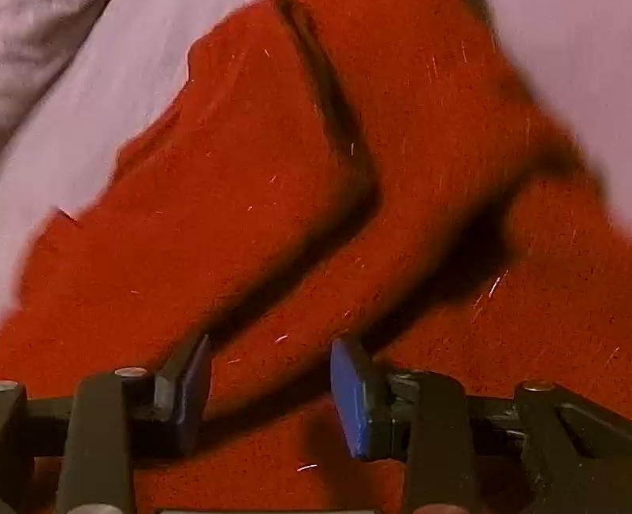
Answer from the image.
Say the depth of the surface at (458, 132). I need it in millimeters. around 156 millimeters
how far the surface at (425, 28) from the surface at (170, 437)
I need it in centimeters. around 14.6 centimeters
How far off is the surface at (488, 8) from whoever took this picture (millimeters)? around 205 millimeters
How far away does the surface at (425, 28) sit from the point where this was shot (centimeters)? around 17.8 centimeters
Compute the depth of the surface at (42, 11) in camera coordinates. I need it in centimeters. around 70.0 centimeters
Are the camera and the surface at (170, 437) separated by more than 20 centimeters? no
